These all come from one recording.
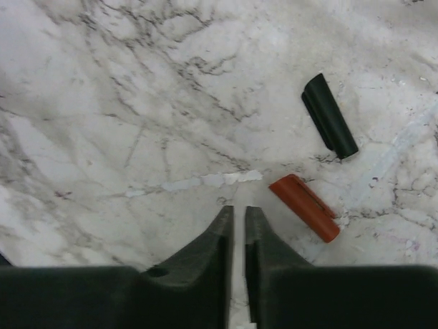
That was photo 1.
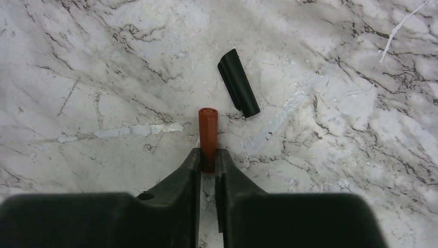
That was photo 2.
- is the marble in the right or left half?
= left
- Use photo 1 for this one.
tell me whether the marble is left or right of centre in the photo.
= left
